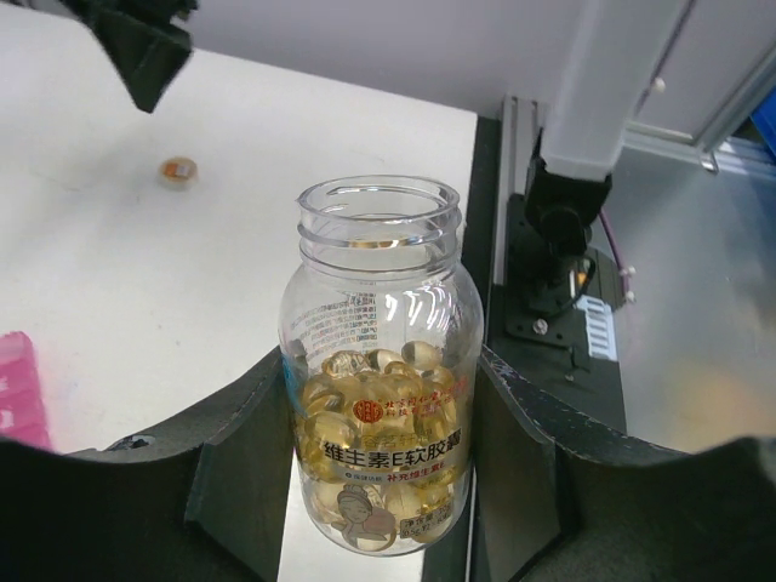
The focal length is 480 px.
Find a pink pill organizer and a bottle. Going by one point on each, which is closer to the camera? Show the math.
Pink pill organizer: pixel (22, 412), depth ≈ 34.3 cm
Bottle: pixel (381, 312), depth ≈ 10.5 cm
Compare the depths: 10.5 < 34.3
Closer to the camera: bottle
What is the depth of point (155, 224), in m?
0.477
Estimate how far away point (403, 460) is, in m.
0.114
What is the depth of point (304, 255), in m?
0.105
